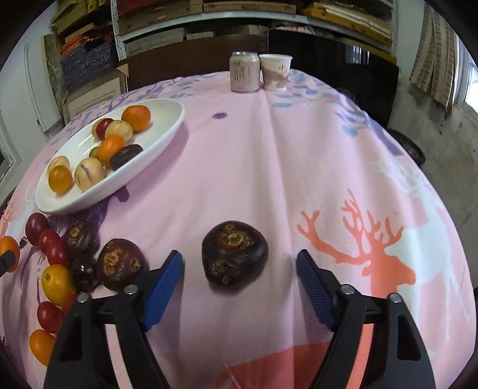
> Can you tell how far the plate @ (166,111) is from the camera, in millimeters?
Around 242 millimeters.
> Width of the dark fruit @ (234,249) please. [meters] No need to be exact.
About 0.04 meters, judging by the image.
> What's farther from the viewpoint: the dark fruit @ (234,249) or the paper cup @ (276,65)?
That's the paper cup.
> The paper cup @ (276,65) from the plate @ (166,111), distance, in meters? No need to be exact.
Looks like 0.24 meters.
